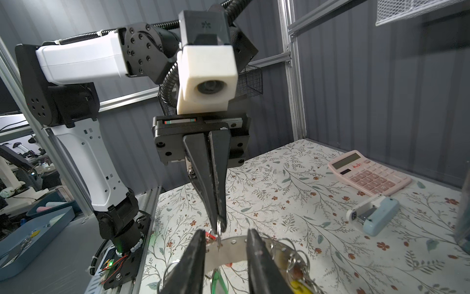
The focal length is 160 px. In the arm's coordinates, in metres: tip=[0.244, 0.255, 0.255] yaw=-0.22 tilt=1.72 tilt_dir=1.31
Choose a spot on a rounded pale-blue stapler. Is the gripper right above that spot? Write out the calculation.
Rounded pale-blue stapler: pixel (373, 216)
Where the gripper would land: below the picture
Offset right in the picture ≈ 0.257 m
Offset up in the picture ≈ 0.189 m
Picture right, in the arm's axes = (cos(yaw), sin(yaw)) = (cos(-0.22), sin(-0.22)) = (0.976, -0.218)
Picture up, in the arm's axes = (-sin(yaw), cos(yaw)) = (0.218, 0.976)
Move = offset right * picture right + offset up * picture up = 0.257 * (0.976, -0.218) + 0.189 * (0.218, 0.976) = (0.292, 0.128) m
Goal = tip + move = (0.244, 0.255) + (0.292, 0.128) = (0.536, 0.383) m
Distance to move = sqrt(0.292^2 + 0.128^2) = 0.319 m
Lined up (within 0.02 m)? 0.319 >= 0.02, so no
